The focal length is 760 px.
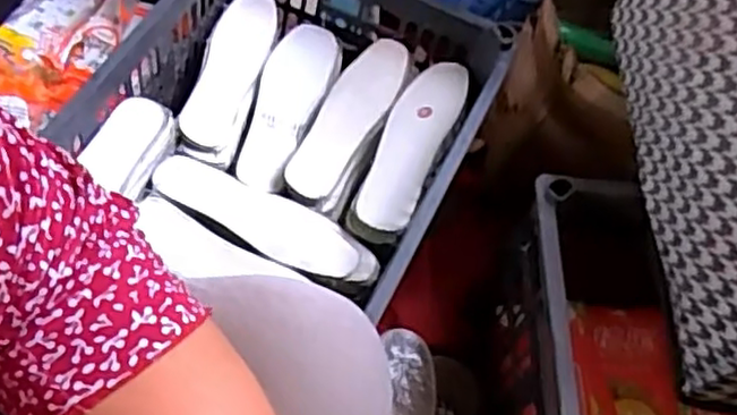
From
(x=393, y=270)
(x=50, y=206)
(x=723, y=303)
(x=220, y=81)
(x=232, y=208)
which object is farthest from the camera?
(x=220, y=81)

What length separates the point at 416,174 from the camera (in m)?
0.79

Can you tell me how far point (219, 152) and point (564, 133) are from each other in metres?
0.39

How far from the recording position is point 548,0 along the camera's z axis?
88.1 centimetres

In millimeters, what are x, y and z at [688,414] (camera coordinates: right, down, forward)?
(330, 219, 856)

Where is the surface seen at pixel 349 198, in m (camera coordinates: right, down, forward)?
(-0.023, -0.008, 0.806)

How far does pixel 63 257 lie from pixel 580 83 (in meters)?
0.63

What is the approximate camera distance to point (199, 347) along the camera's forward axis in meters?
0.33

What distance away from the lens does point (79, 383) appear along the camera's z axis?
0.30m

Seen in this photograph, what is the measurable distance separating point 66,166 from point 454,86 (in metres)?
0.58

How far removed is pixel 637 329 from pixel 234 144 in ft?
1.61

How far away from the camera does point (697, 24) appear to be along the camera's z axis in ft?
2.21

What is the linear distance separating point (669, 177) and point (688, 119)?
5.2cm

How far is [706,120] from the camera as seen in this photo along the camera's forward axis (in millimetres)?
641

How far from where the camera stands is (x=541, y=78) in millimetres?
882

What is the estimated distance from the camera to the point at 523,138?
3.089 feet

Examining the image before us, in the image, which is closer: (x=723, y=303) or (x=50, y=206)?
(x=50, y=206)

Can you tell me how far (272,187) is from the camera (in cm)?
77.3

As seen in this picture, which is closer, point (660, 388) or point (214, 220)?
point (214, 220)

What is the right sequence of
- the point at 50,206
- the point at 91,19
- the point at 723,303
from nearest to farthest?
1. the point at 50,206
2. the point at 723,303
3. the point at 91,19

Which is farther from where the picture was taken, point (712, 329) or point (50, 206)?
point (712, 329)

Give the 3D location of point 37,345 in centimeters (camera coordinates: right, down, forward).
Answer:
(-14.2, 5.9, 30.5)

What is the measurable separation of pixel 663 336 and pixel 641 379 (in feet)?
0.20
